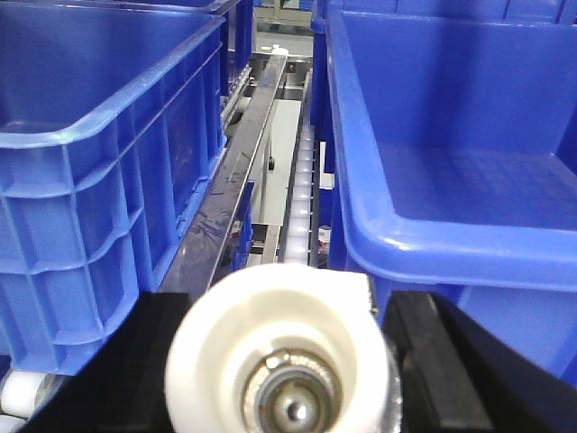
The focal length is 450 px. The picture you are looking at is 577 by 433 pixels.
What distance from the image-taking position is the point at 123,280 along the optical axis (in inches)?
11.98

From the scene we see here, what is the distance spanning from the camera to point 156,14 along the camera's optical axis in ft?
1.804

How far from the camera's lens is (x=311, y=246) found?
17.75 inches

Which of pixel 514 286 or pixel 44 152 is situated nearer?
pixel 514 286

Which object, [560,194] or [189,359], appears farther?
[560,194]

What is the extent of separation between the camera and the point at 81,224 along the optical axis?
0.808 ft

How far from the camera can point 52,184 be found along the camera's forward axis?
228 millimetres

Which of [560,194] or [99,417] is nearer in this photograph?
[99,417]

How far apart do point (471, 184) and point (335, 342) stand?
1.641ft

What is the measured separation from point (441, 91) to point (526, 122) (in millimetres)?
121

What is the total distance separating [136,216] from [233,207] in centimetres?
16.4

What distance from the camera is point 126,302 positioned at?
12.08 inches

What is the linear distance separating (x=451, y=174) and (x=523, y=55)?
16.7cm

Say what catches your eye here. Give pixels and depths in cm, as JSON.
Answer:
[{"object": "large blue box", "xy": [451, 144], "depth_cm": 61.7}, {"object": "roller track", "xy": [302, 198], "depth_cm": 51.7}]

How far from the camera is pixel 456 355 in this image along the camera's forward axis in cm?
8.8

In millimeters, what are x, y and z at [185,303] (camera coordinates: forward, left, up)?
(101, 23, -23)

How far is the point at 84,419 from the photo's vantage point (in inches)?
2.76

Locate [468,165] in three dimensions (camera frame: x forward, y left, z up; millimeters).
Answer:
(578, -231, 47)
